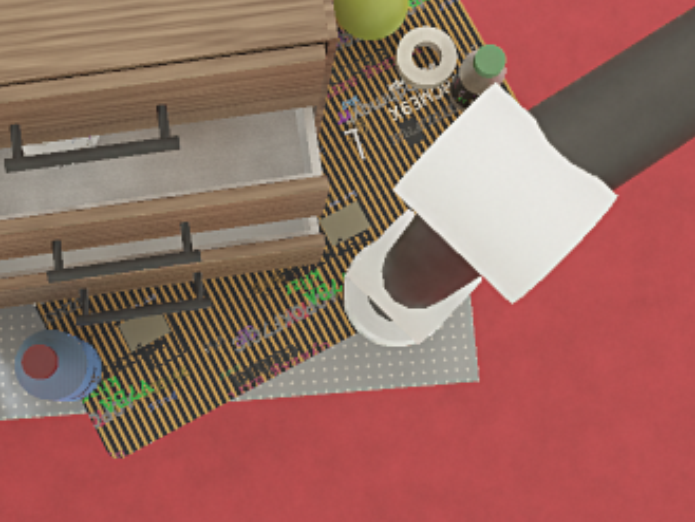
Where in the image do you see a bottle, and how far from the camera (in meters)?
[476,75], 1.252 meters

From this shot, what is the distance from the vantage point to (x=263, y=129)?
118.1cm

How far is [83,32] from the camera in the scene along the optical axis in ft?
2.895

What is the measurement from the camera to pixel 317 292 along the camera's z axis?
1325 millimetres

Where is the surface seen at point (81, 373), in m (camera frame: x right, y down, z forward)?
(-0.243, 0.102, 1.166)

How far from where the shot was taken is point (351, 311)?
50.82 inches

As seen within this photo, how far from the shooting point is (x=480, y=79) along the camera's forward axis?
49.35 inches

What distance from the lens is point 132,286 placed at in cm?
127.3

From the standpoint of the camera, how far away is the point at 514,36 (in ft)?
6.688

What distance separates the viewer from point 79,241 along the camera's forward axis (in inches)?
43.89
